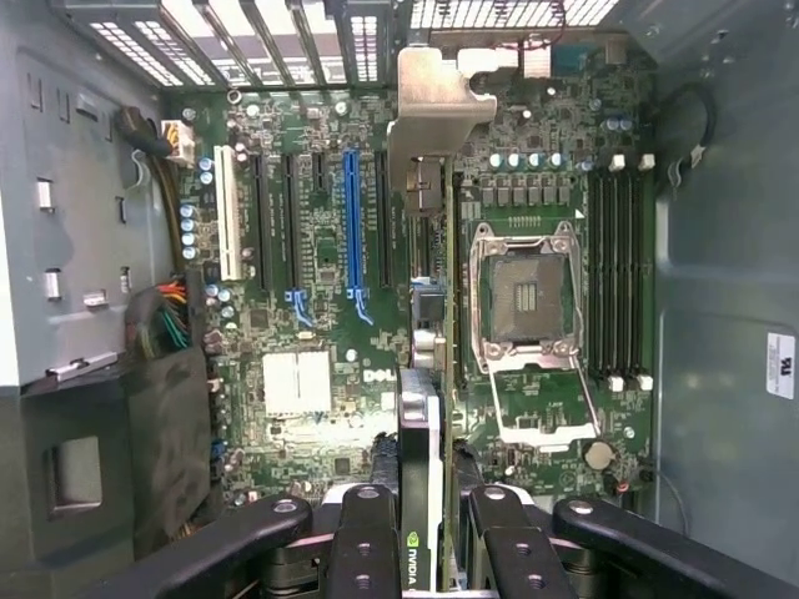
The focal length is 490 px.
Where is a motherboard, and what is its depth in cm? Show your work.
Location: (317, 262)
Endpoints: (206, 282), (651, 269)
Size in the image = sqrt((651 - 206)^2 + (282 - 269)^2) = 445 px
Actual size: about 30.7 cm
Depth = focal length * actual size / size in the image = 490 * 30.7 / 445 = 33.8 cm
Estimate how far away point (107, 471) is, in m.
0.216
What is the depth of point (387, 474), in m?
0.128
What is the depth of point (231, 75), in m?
0.301
